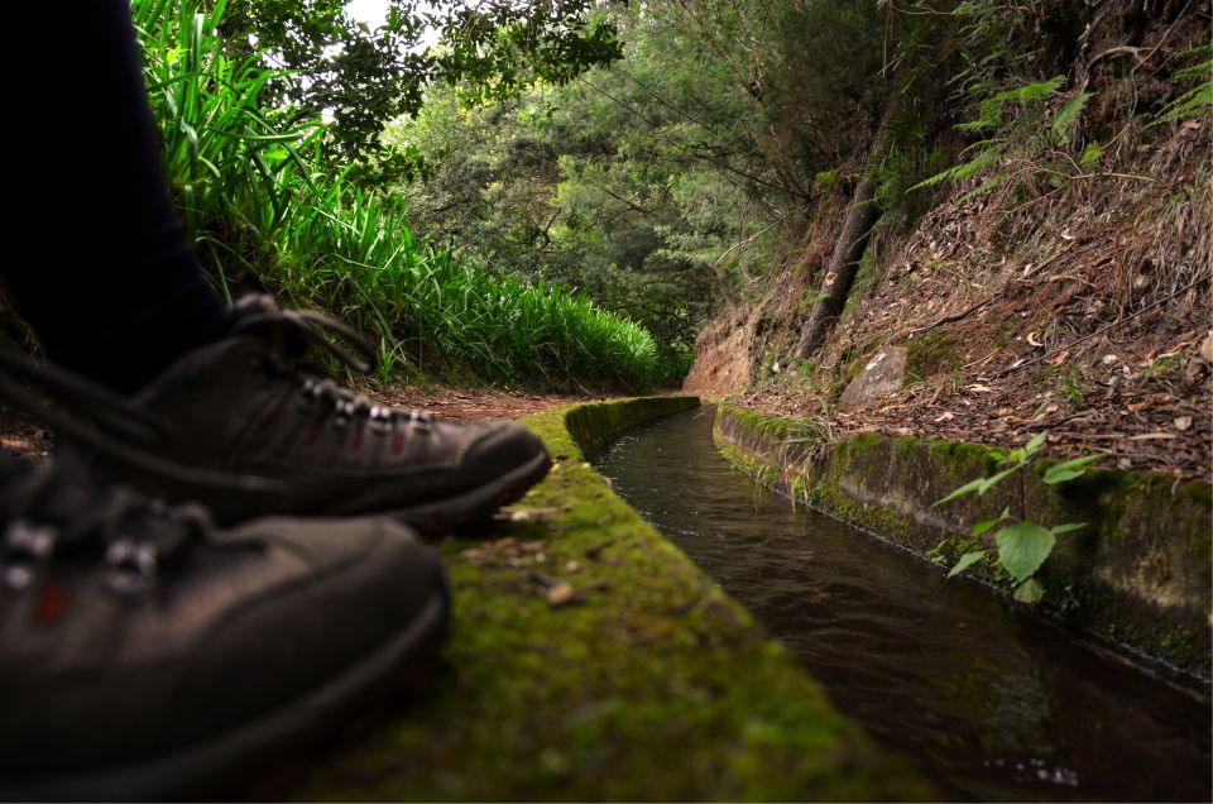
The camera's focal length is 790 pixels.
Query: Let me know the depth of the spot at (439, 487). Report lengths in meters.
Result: 0.550 m.
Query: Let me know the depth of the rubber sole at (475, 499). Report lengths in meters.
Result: 0.558 m.
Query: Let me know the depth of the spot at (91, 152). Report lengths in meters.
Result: 0.497 m.
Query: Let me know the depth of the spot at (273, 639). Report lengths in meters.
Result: 0.398 m.
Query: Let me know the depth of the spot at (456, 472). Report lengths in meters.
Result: 0.553 m.
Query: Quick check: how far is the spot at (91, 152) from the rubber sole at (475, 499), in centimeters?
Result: 32.9 cm.
